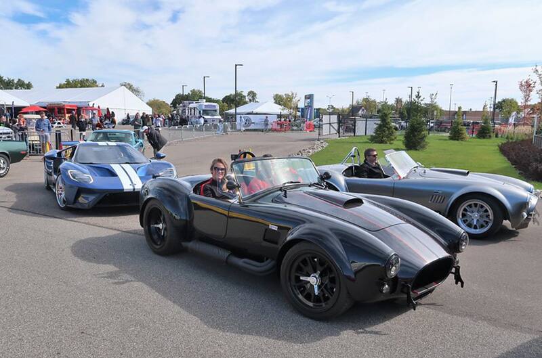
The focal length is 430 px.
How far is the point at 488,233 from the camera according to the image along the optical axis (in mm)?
6371

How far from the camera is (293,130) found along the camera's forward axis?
4569 centimetres

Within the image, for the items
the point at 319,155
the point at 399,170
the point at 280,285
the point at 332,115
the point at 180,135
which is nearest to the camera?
the point at 280,285

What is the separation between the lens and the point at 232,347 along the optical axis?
325cm

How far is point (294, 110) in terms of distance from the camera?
66.1 m

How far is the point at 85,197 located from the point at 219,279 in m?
4.08

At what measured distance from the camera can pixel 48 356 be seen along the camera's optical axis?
10.2ft

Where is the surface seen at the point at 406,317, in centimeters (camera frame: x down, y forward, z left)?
(121, 378, -119)

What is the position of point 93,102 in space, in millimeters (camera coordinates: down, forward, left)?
(-8888, 50031, 20647)

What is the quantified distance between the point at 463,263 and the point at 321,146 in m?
18.5

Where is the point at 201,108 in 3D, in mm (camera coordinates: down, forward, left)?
(-8088, 49469, 7972)

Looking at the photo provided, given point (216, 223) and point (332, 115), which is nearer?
point (216, 223)

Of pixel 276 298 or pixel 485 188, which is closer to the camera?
pixel 276 298

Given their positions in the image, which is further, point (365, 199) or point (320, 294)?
point (365, 199)

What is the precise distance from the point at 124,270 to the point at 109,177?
11.0ft

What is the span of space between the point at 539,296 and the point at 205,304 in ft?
10.8

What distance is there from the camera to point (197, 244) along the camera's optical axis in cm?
491

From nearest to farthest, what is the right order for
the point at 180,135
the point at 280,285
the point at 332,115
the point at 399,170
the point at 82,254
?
1. the point at 280,285
2. the point at 82,254
3. the point at 399,170
4. the point at 180,135
5. the point at 332,115

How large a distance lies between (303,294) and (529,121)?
115 ft

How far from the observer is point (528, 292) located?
4.38 meters

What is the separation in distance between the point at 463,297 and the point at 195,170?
1147cm

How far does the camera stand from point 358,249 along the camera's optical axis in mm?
3451

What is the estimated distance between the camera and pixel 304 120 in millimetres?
48531
